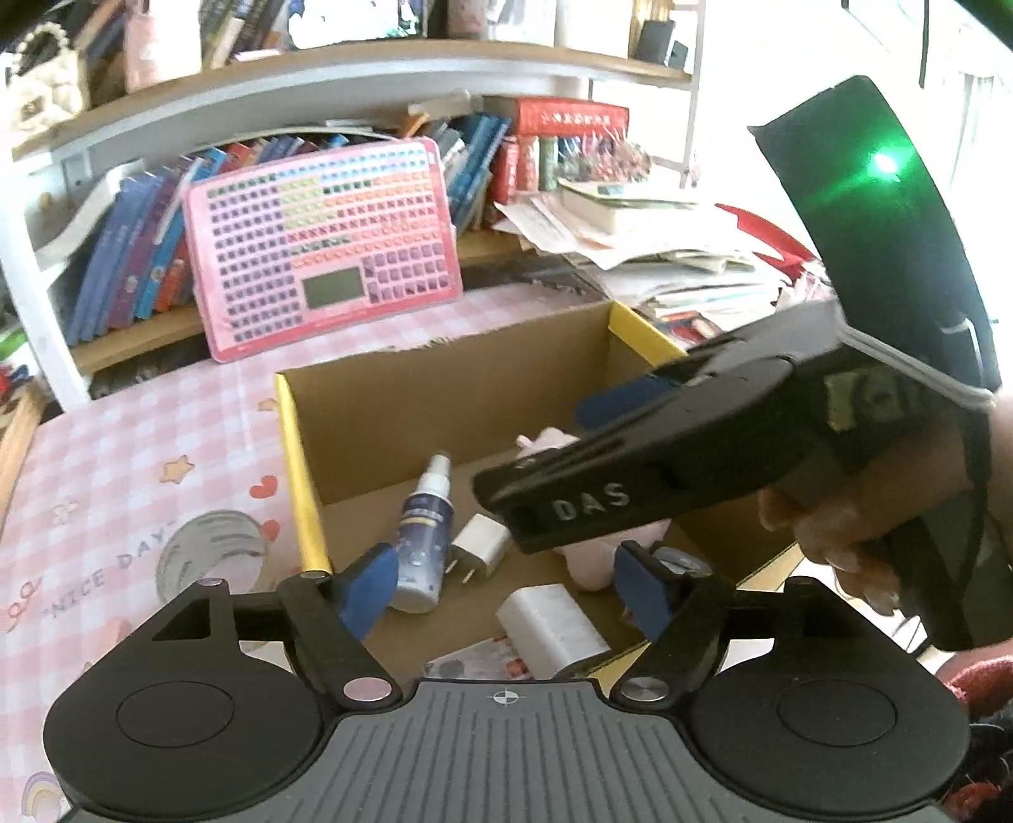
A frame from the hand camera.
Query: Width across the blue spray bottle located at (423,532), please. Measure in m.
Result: Looks like 0.034 m.
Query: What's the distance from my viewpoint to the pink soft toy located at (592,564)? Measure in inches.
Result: Somewhere near 10.2 in.
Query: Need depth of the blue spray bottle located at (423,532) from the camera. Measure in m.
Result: About 0.277 m.
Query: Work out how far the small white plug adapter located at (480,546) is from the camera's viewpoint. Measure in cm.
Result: It's roughly 27.9 cm from the lens.
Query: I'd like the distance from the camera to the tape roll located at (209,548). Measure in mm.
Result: That's 273 mm.
